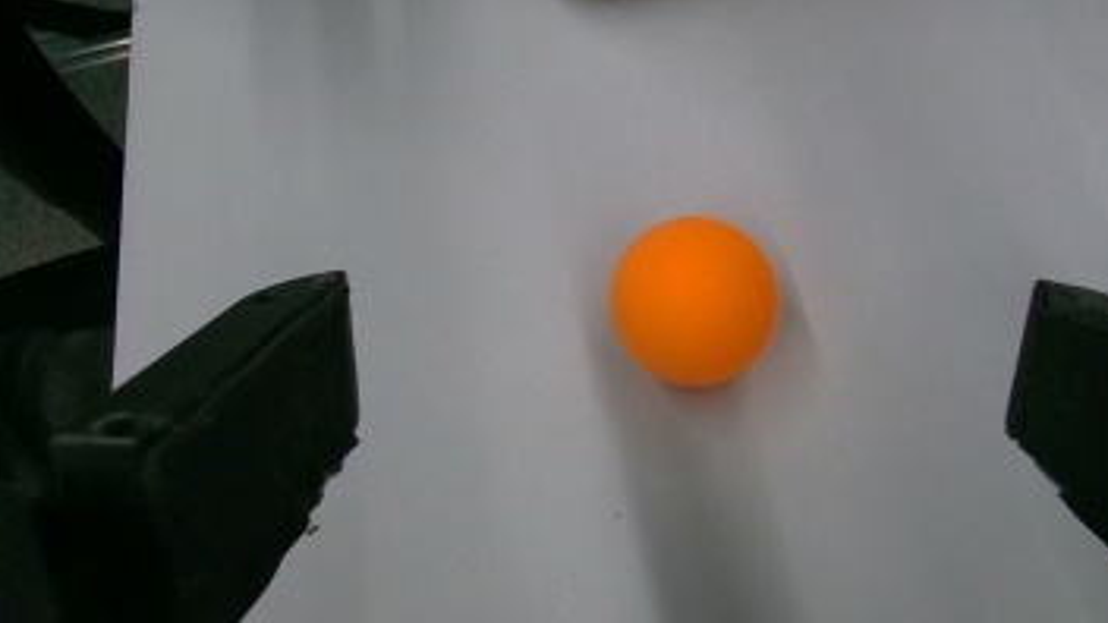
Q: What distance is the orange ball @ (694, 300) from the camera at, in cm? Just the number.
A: 14.4
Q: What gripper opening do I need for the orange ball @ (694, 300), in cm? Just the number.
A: 3.8
